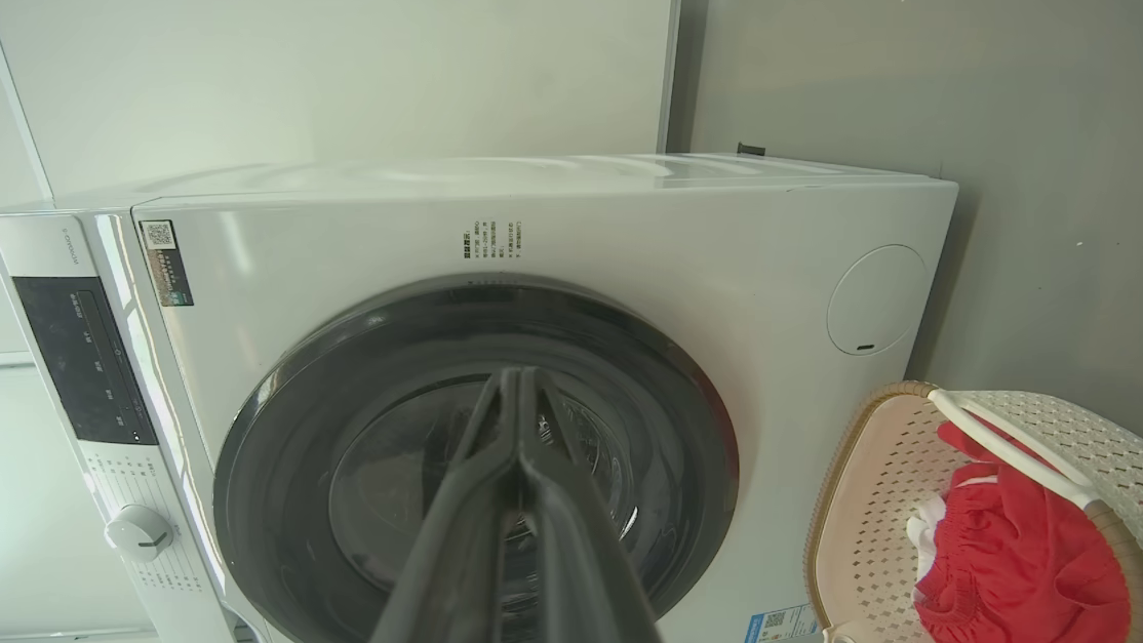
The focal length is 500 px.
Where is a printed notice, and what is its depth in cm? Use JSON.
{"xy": [494, 237], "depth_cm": 39.8}
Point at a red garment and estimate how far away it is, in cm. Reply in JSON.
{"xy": [1022, 606], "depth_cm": 37.3}
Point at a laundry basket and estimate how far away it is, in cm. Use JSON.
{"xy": [863, 560], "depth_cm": 50.4}
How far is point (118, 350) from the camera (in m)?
0.424
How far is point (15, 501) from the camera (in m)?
1.315
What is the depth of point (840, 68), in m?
0.615
